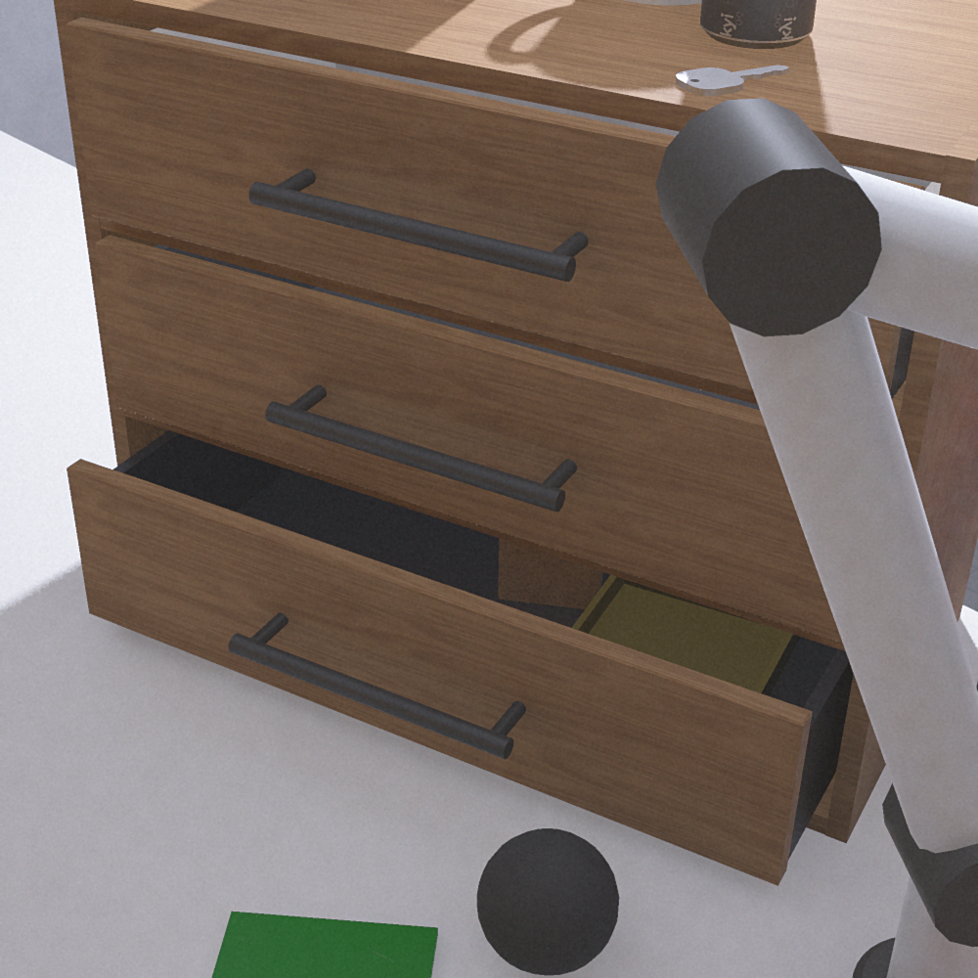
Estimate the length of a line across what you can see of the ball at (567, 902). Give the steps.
Physical size ≈ 6.5 cm
Opposite edges: (477, 902), (618, 902)
Size in pixels = 618 − 477 = 141 px
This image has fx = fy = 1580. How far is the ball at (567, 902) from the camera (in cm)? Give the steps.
Distance = focal length × physical size / size in pixels = 1580 × 6.5 / 141 = 72.8 cm
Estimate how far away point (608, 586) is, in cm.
95.1
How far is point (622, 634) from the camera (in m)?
0.936
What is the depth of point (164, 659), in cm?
93.9
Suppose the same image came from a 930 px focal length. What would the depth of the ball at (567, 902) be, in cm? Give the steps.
Distance = focal length × physical size / size in pixels = 930 × 6.5 / 141 = 42.9 cm
